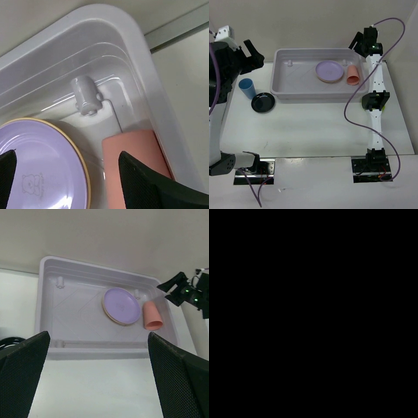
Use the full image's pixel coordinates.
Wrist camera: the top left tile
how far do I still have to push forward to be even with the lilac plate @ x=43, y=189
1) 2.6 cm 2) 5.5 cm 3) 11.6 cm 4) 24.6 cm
2)
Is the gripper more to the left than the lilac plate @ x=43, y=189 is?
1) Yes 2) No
2)
